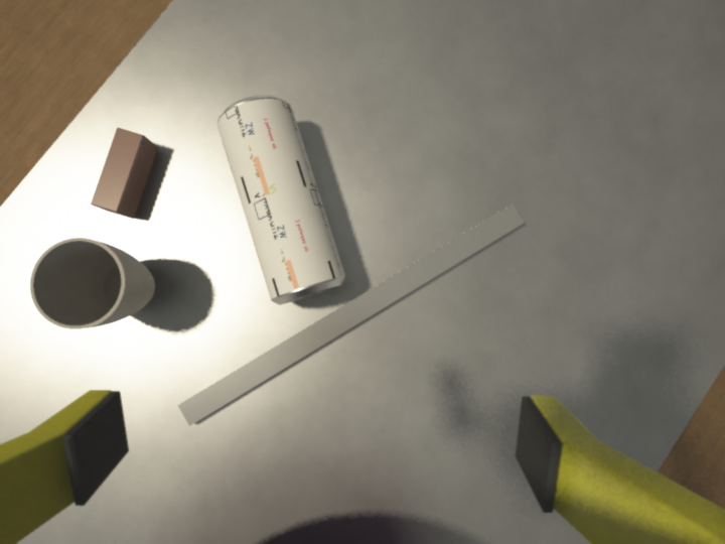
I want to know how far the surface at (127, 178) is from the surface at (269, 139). 10.7 cm
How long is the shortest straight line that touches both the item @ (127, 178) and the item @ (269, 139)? 5.2 cm
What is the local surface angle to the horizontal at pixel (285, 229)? 3 degrees
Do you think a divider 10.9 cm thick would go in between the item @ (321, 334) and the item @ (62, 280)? no
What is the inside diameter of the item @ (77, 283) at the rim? 5.0 cm
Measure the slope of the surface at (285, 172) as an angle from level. 21 degrees
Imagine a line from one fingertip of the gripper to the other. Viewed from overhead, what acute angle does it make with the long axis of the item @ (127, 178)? 74 degrees
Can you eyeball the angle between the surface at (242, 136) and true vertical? 67 degrees
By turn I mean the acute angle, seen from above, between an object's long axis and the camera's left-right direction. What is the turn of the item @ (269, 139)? 72 degrees
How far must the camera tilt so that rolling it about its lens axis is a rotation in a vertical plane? 85 degrees
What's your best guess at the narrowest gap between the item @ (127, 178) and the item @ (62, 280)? 2.7 cm
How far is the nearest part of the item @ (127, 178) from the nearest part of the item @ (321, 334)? 13.4 cm
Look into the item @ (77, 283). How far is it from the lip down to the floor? 5.8 cm
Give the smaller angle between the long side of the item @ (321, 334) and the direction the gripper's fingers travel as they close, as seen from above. 32 degrees
